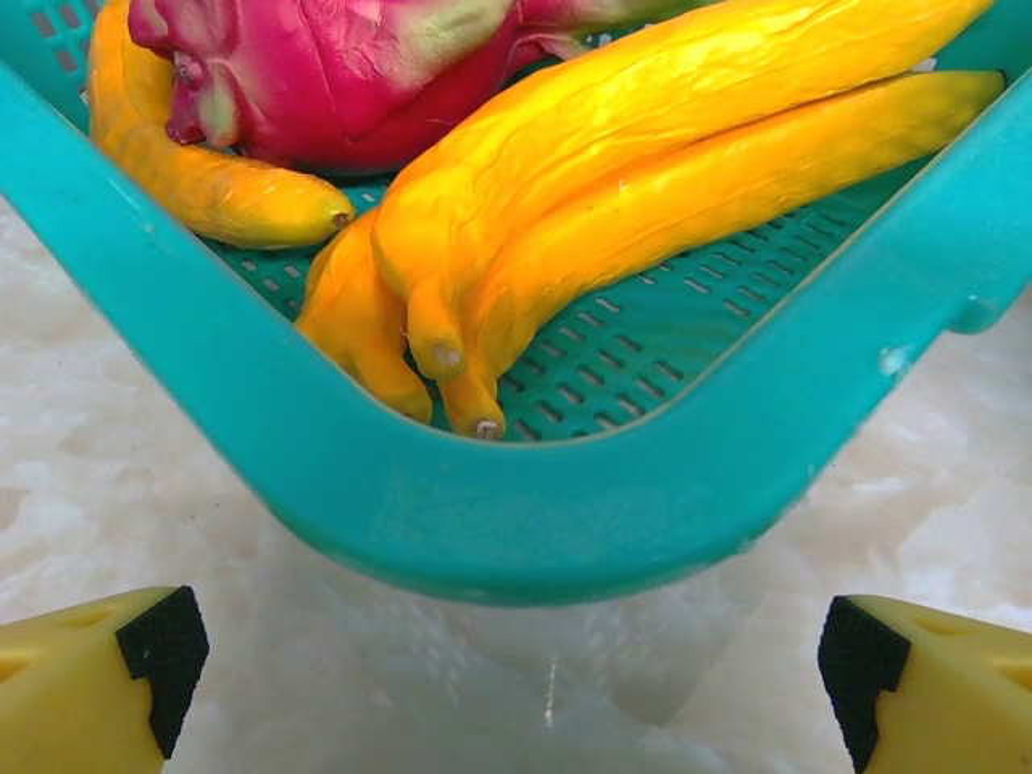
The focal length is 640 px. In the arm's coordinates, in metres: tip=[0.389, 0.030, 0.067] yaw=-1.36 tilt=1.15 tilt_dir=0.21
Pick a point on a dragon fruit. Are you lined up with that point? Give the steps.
Dragon fruit: pixel (323, 65)
Spot straight below the gripper: (510, 623)
Error right in the picture: about -0.055 m
Error up in the picture: about 0.155 m
Picture right, in the arm's axes = (cos(yaw), sin(yaw)) = (cos(-1.36), sin(-1.36)) = (0.209, -0.978)
Picture up, in the arm's axes = (-sin(yaw), cos(yaw)) = (0.978, 0.209)
Move = error right * picture right + error up * picture up = -0.055 * (0.209, -0.978) + 0.155 * (0.978, 0.209) = (0.140, 0.086) m
Goal = tip + move = (0.389, 0.030) + (0.140, 0.086) = (0.529, 0.116) m
Length of the move = sqrt(0.140^2 + 0.086^2) = 0.164 m
Lined up (within 0.02 m)? 0.164 >= 0.02, so no
